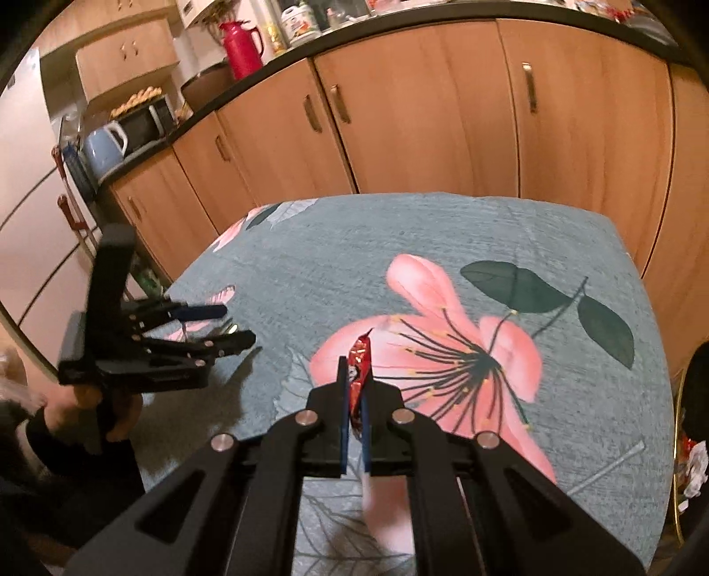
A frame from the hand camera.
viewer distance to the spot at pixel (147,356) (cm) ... 14.3
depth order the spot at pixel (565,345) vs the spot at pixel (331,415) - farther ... spot at pixel (565,345)
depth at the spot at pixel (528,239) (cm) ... 21.8
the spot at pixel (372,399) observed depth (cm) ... 9.0
